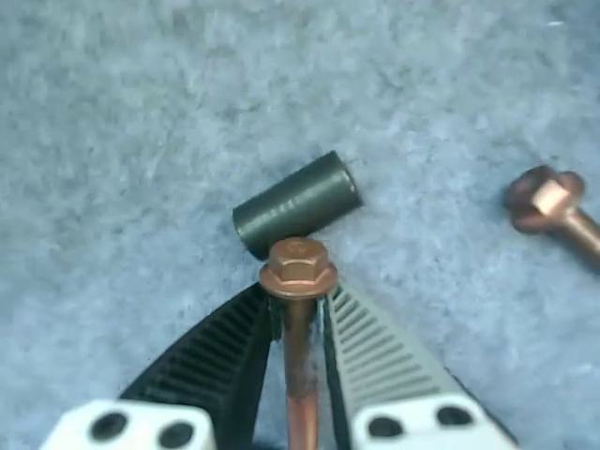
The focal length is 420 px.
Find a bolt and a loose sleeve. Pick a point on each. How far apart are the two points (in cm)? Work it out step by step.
Bolt: at (298, 352), depth: about 11.9 cm
Loose sleeve: at (295, 205), depth: about 11.6 cm
Gap across the image: about 4.1 cm
Depth gap = 11.9 - 11.6 = 0.3 cm
Total distance = sqrt(gap across the image^2 + depth gap^2) = sqrt(4.1^2 + 0.3^2) = 4.1 cm
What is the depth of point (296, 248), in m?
0.112
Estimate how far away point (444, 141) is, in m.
0.124
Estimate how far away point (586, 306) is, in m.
0.131
